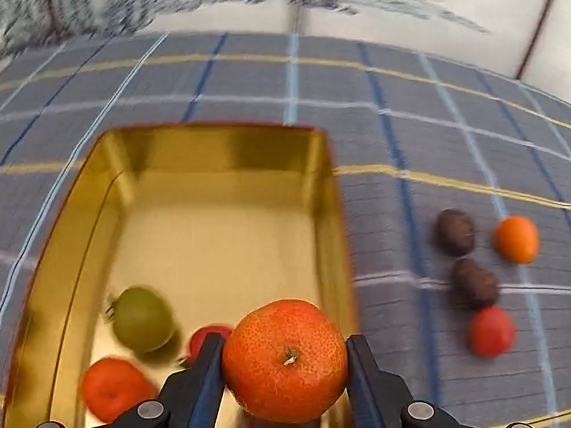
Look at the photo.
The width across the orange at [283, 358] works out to 38 millimetres.
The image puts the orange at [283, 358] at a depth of 97 millimetres.
